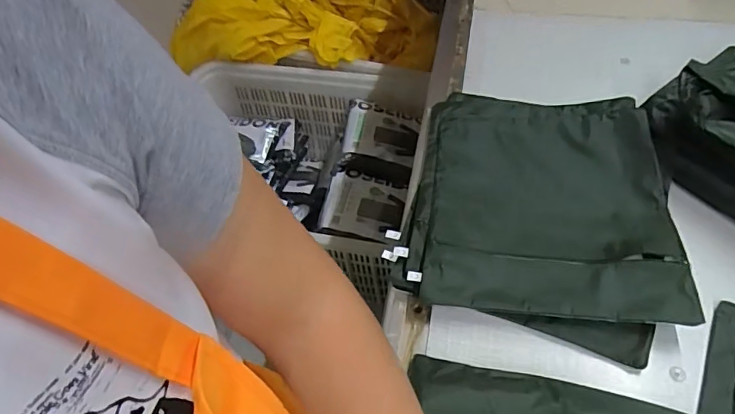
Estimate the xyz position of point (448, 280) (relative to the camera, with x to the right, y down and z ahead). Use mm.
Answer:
(85, 78, 528)

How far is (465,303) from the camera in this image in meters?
0.514

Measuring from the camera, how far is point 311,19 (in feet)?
4.802

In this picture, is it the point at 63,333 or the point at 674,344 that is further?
the point at 674,344

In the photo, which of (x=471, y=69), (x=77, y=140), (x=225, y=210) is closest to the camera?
(x=77, y=140)

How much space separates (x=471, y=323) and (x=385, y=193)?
75.7 cm

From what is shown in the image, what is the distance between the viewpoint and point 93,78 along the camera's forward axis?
0.184 metres

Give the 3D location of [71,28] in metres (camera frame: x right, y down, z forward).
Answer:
(-0.105, -0.064, 0.179)

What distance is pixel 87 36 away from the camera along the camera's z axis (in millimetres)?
183

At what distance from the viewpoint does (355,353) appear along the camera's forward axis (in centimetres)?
33.3

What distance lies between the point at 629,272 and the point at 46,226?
1.694 feet

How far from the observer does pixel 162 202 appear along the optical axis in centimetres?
23.0

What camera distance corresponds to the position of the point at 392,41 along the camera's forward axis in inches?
70.59

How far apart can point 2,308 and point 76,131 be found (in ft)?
0.210

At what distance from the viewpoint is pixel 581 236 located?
56.7cm

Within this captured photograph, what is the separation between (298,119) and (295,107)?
4.7 cm

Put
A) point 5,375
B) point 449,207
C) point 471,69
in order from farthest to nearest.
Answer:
1. point 471,69
2. point 449,207
3. point 5,375

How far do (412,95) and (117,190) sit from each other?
126.6cm

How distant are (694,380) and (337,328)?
1.202ft

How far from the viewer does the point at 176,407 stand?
0.200 m

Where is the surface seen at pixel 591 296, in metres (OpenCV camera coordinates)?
(0.224, 0.089, 0.503)

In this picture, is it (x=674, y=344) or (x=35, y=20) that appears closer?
(x=35, y=20)
